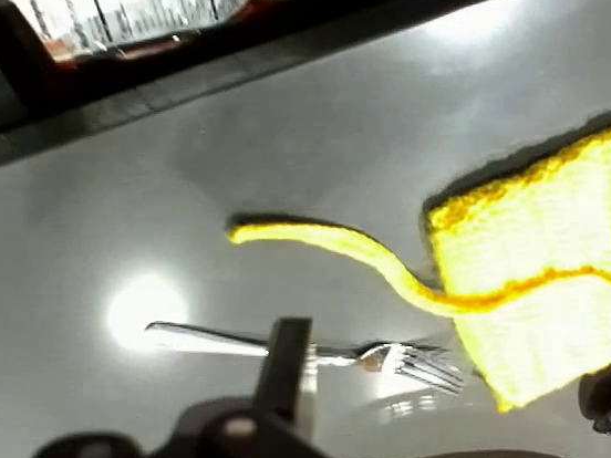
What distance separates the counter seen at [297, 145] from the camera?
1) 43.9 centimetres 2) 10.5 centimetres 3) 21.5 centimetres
1) 43.9 centimetres
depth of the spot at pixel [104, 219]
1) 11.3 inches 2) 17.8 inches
2) 17.8 inches
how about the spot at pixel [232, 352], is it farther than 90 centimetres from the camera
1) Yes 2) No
2) No
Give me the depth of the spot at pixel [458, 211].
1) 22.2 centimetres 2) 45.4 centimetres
2) 45.4 centimetres
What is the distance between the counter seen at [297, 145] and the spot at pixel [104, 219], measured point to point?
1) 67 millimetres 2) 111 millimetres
2) 111 millimetres
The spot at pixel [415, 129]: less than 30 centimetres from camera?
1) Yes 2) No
2) No
